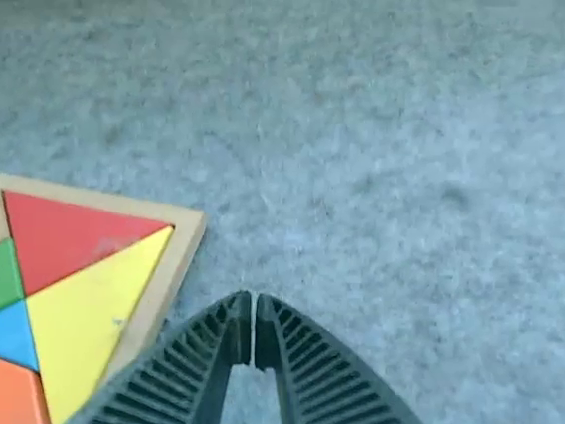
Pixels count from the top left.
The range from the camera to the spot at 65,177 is 0.238 m.
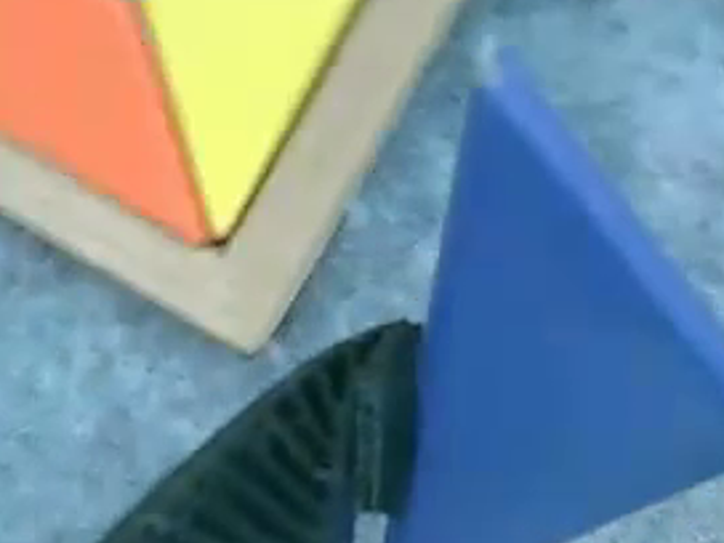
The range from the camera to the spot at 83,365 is 0.184 m.
